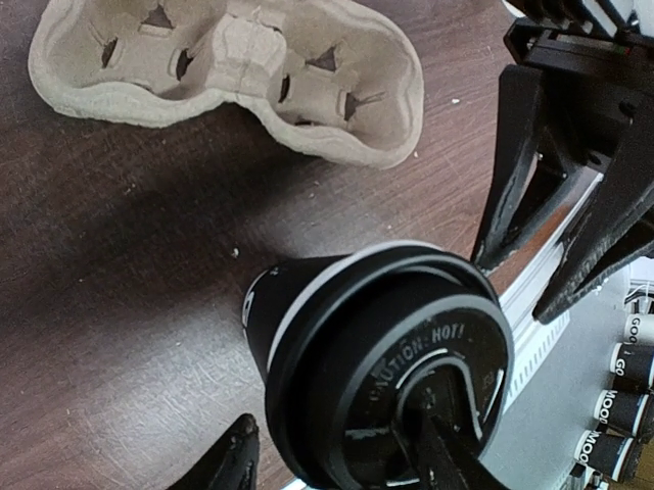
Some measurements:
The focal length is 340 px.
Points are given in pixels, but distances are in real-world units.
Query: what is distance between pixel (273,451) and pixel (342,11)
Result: approx. 27.9cm
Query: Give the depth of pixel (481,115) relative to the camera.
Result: approx. 28.7cm
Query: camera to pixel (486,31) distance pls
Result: approx. 29.7cm
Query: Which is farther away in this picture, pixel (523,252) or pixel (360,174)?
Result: pixel (523,252)
